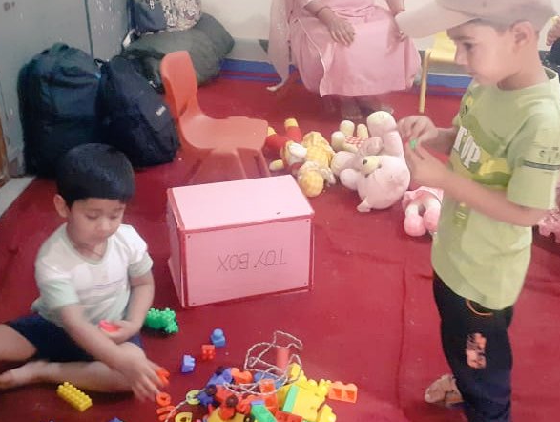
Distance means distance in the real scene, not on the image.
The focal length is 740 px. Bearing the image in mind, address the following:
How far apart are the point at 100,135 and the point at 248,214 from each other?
3.38 ft

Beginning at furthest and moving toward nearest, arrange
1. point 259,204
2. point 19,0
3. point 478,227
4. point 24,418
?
point 19,0
point 259,204
point 24,418
point 478,227

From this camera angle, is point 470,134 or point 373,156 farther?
point 373,156

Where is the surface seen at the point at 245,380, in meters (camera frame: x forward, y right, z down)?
(1.81, -0.08, 0.41)

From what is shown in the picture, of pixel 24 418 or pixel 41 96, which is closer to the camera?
pixel 24 418

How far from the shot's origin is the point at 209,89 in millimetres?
3734

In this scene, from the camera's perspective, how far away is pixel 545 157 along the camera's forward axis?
122cm

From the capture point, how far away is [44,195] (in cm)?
269

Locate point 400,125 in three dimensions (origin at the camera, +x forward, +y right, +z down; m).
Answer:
(1.43, 0.23, -0.17)

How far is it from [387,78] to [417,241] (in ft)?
3.66

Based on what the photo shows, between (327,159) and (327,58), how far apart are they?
0.64 meters

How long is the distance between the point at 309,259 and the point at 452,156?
0.76 m

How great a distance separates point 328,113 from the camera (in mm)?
3437

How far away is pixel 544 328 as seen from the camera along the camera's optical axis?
2055 mm

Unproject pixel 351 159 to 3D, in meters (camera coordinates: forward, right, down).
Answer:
(2.76, 0.27, -0.19)

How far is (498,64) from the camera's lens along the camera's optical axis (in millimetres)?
1221

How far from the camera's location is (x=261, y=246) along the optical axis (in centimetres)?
205

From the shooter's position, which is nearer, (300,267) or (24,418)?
(24,418)

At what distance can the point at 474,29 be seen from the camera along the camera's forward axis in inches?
47.7

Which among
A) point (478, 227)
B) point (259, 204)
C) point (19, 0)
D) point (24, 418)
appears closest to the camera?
point (478, 227)

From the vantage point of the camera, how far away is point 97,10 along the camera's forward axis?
3341mm

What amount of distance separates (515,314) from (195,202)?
96cm

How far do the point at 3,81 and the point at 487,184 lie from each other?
1.84m
